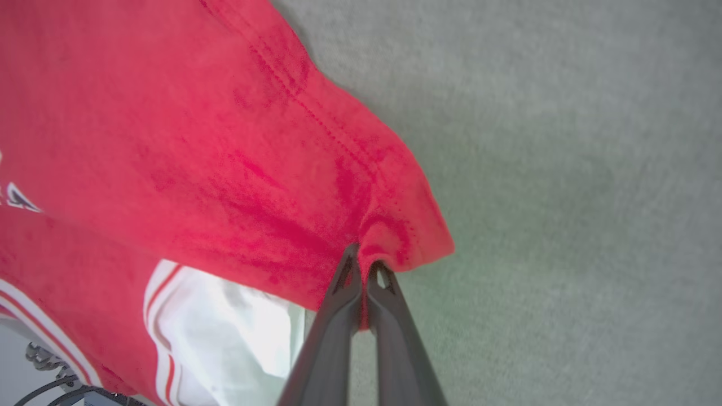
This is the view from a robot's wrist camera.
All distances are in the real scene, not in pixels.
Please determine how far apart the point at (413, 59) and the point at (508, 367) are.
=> 15.7 centimetres.
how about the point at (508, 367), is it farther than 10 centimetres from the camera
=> Yep.
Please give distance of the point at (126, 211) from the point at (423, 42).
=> 17.6 centimetres.
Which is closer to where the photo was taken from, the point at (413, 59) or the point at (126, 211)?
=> The point at (413, 59).
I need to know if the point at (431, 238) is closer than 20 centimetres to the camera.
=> Yep.
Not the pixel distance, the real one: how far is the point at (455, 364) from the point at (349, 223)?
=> 9.3 centimetres.
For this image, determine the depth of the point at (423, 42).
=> 12.5 centimetres.
